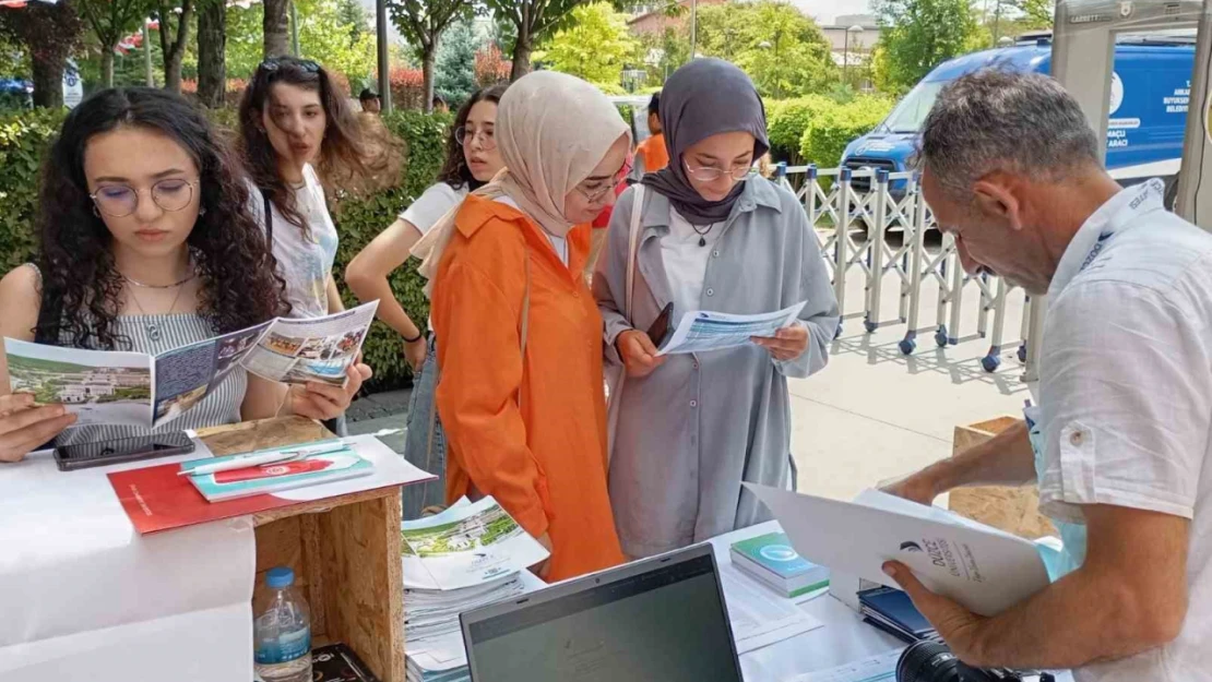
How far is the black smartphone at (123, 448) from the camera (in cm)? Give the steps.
Opposite edges: (55, 460), (192, 439)
Real span parallel to the image plane ≈ 20.4 cm
Apparent span = √((192 - 55)² + (460 - 439)²) = 139 px
Focal length ≈ 1000 px
Distance from the camera = focal length × real span / apparent span = 1000 × 20.4 / 139 = 146.8 cm
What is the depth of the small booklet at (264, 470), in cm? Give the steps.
Opposite edges: (190, 482), (363, 456)
Real span parallel to the image plane ≈ 24.2 cm
Apparent span = √((363 - 190)² + (482 - 456)²) = 175 px
Distance from the camera = focal length × real span / apparent span = 1000 × 24.2 / 175 = 138.3 cm
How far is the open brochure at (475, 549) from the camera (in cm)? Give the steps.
Opposite edges: (403, 585), (538, 541)
Real span parallel to the image plane ≈ 24.5 cm
Apparent span = √((538 - 403)² + (585 - 541)²) = 142 px
Distance from the camera = focal length × real span / apparent span = 1000 × 24.5 / 142 = 172.5 cm
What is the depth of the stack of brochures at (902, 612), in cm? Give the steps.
Opposite edges: (858, 597), (939, 638)
Real span parallel to the image plane ≈ 17.1 cm
Apparent span = √((939 - 858)² + (638 - 597)²) = 91 px
Distance from the camera = focal length × real span / apparent span = 1000 × 17.1 / 91 = 187.9 cm
